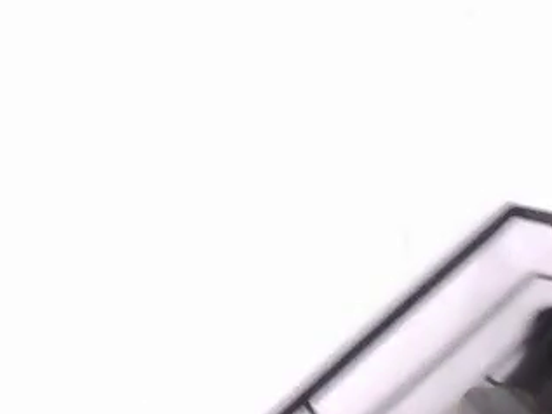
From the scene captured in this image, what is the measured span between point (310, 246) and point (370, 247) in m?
0.046

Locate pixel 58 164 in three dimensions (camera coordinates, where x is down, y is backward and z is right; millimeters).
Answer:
(-22, -525, -110)

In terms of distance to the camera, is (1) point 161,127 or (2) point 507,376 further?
(2) point 507,376

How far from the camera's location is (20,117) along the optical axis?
50.8 centimetres

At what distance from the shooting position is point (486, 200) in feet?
2.330

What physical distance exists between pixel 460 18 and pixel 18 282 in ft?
1.039

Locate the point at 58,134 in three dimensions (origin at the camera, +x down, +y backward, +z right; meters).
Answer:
(-0.037, -0.521, -0.109)

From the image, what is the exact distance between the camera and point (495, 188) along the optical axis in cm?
71.3

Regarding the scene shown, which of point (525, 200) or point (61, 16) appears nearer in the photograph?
point (61, 16)

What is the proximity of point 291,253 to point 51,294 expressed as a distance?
6.06 inches

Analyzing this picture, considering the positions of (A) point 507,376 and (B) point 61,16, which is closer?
(B) point 61,16

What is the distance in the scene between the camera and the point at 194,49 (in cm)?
55.7

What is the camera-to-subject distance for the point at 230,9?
0.566 metres

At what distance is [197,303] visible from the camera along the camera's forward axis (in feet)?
1.965

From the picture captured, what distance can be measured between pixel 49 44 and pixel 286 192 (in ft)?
0.571

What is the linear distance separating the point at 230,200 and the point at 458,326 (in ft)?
0.722

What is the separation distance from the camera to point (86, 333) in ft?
1.841

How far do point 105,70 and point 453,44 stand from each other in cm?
23.8

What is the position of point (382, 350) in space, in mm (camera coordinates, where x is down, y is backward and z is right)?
(94, -698, 69)

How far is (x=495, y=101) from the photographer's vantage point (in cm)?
69.4

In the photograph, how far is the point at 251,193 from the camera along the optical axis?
60.2 cm
